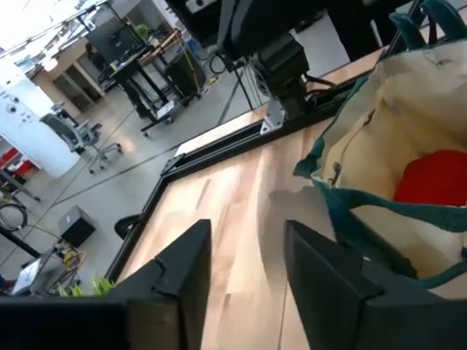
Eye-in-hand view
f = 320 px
Figure out the distance from the fingertips to the bag at pixel (438, 98).
[A] 12.0 inches
[B] 3.1 inches
[C] 6.1 inches
Answer:
A
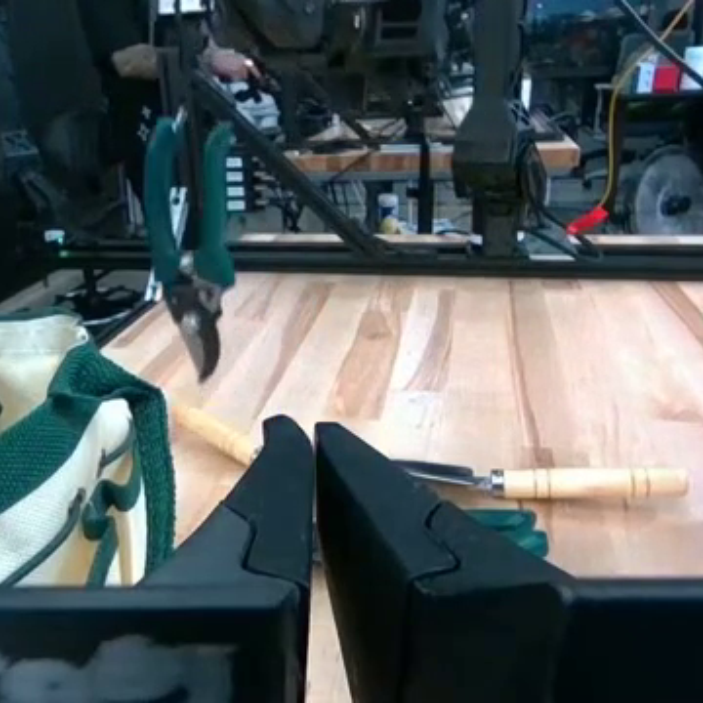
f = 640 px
Figure out the distance from the fingertips to the handle at pixel (528, 485).
[A] 11.3 inches
[B] 23.0 inches
Answer:
A
